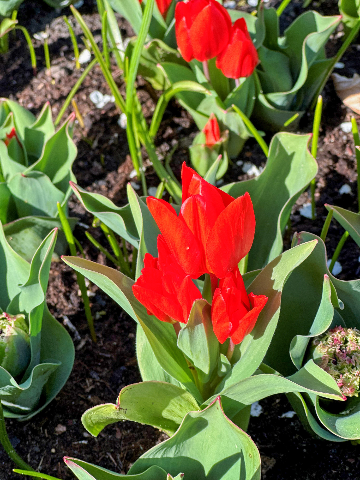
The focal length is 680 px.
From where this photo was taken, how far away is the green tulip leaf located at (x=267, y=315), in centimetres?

Roughly 39.1 centimetres from the viewpoint.

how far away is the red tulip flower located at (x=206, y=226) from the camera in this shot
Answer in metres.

Close to 0.344 metres.

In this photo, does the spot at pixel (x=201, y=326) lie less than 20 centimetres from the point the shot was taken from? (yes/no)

No.

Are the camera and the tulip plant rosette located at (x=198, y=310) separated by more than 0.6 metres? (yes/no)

No.

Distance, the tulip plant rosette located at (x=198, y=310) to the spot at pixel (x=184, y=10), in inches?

Estimated: 10.5 inches.

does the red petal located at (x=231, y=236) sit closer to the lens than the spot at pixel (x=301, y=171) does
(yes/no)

Yes.

